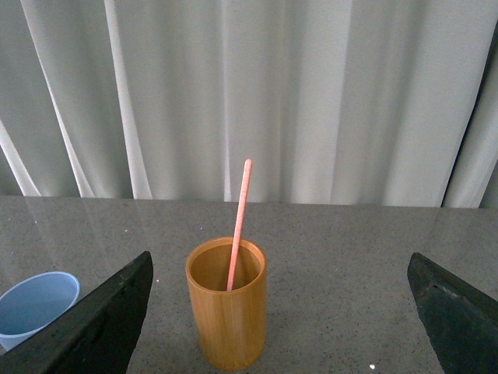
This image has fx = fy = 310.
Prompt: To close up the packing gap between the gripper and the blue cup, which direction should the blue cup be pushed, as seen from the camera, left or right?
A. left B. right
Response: B

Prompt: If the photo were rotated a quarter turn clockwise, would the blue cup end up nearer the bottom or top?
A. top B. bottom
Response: A

